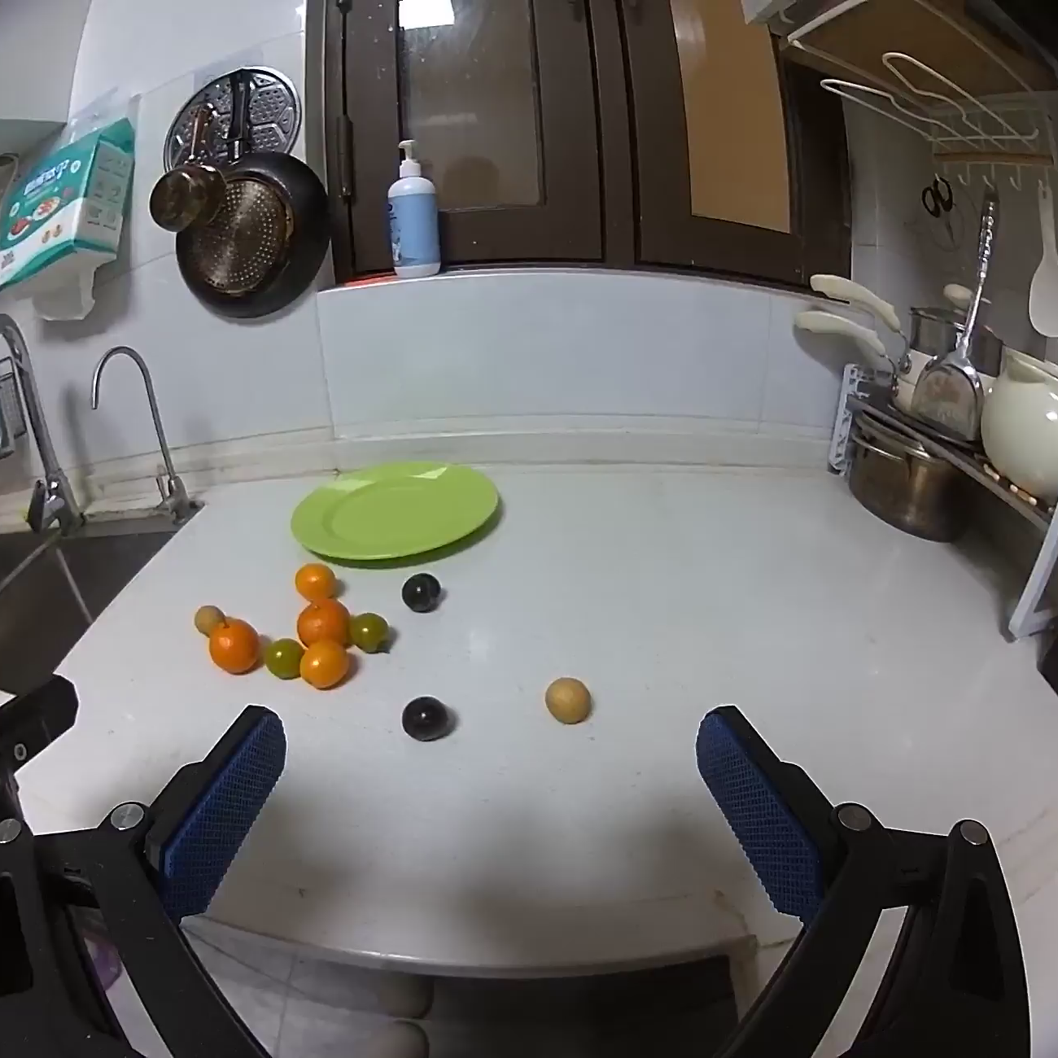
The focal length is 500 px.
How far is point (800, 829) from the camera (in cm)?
6.2
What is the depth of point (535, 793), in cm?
24.8
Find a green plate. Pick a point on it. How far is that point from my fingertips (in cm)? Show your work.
Where the fingertips would meet: at (495, 697), depth ≈ 12.9 cm
Green plate: at (391, 509), depth ≈ 53.1 cm
Ahead = object depth - fingertip depth = 53.1 - 12.9 = 40.2 cm
Right of the fingertips ≈ -10.8 cm
Down from the fingertips ≈ -9.1 cm
Straight-line distance = sqrt(ahead^2 + right^2 + down^2) = sqrt(40.2^2 + (-10.8)^2 + (-9.1)^2) = 42.6 cm
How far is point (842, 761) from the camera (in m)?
0.23
